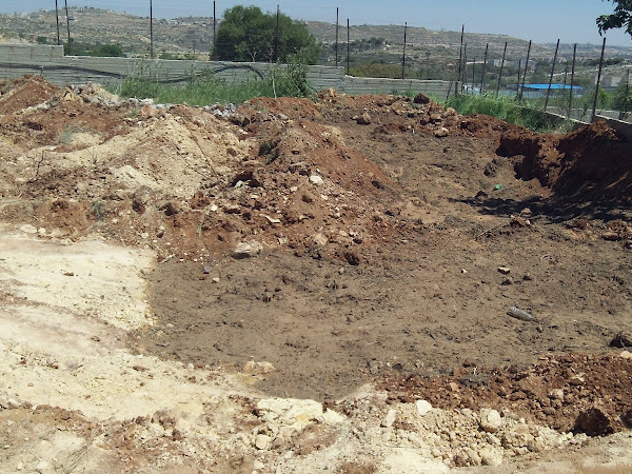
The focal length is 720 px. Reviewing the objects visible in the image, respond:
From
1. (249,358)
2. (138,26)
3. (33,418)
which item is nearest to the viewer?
(33,418)

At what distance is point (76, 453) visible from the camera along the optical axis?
16.7 feet

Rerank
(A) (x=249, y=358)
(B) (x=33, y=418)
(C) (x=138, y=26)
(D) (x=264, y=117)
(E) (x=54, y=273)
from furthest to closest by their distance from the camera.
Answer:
(C) (x=138, y=26) > (D) (x=264, y=117) > (E) (x=54, y=273) > (A) (x=249, y=358) > (B) (x=33, y=418)

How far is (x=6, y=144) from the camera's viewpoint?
11865 mm

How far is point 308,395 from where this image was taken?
6.31 meters

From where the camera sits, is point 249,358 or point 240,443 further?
point 249,358

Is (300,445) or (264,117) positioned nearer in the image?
(300,445)

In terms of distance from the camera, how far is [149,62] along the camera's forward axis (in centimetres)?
1866

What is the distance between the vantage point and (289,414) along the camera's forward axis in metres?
5.86

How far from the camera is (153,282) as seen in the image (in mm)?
8946

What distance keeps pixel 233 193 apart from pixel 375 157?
4409 mm

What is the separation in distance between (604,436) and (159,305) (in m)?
4.99

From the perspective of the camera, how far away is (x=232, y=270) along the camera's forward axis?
9.37 meters

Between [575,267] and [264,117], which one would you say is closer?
[575,267]

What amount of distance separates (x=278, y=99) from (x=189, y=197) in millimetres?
5790

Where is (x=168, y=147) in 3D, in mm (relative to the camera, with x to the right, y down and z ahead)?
(-2338, -1410, 11538)

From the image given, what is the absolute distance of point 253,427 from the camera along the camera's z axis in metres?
5.74

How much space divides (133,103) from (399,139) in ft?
18.5

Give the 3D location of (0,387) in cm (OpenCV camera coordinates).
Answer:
(-240, 115, 563)

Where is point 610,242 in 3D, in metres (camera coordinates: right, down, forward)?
(4.32, 0.08, 10.35)

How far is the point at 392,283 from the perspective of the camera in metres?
8.92

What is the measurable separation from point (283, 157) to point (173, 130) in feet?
6.33

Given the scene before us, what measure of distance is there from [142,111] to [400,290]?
6682 mm
